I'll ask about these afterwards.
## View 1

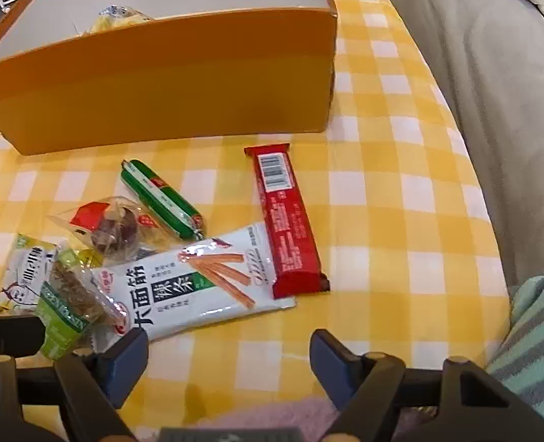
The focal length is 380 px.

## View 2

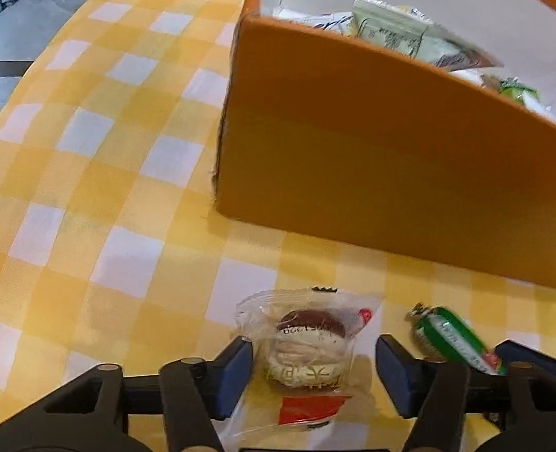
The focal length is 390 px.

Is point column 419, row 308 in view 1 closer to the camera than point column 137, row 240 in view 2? No
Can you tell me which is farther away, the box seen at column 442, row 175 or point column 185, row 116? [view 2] Point column 185, row 116
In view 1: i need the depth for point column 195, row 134 30.3 cm
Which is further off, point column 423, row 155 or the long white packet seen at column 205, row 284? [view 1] Point column 423, row 155
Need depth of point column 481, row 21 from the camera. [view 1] 46.4 cm
